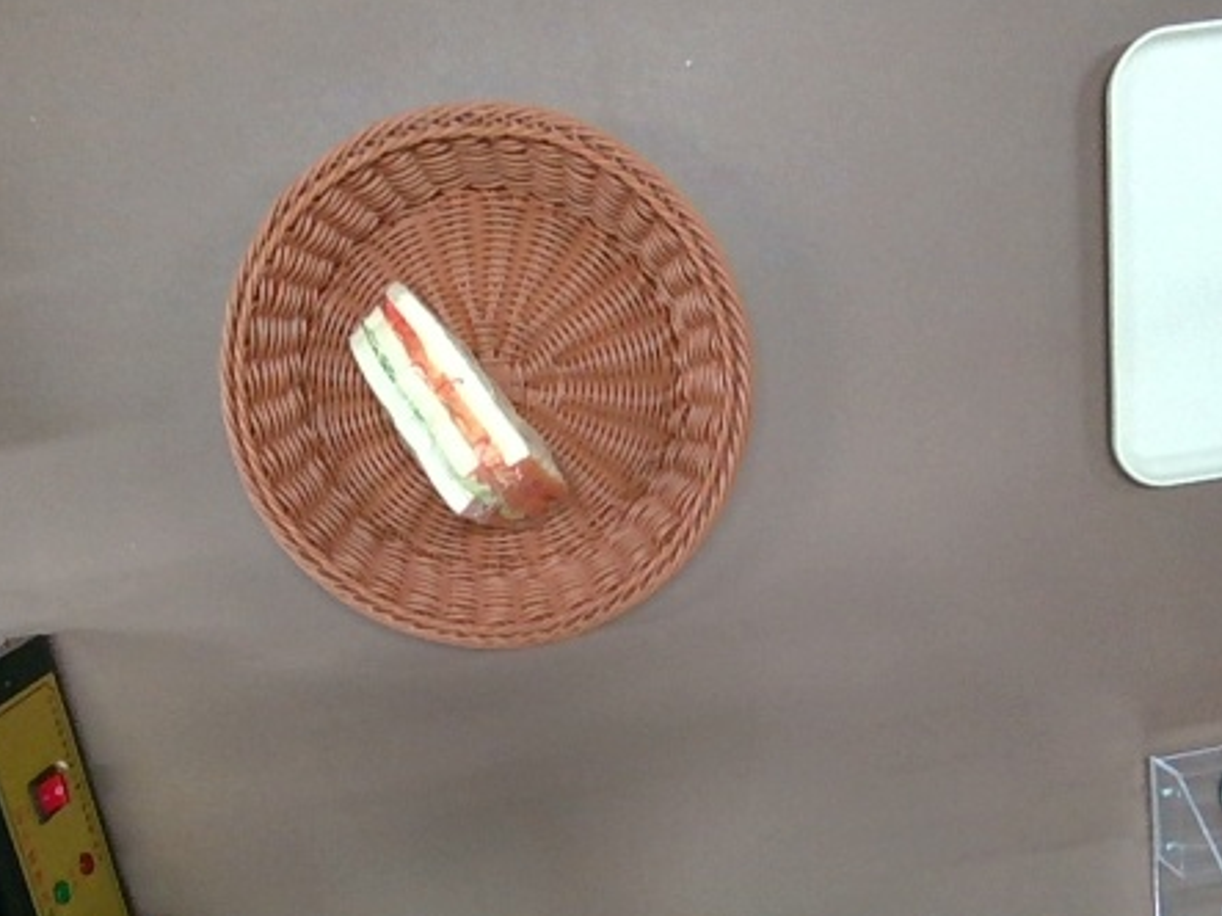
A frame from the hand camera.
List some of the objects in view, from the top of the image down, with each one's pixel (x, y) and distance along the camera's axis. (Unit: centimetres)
1. round wicker basket: [577, 274], 61.6 cm
2. wrapped sandwich: [475, 451], 53.4 cm

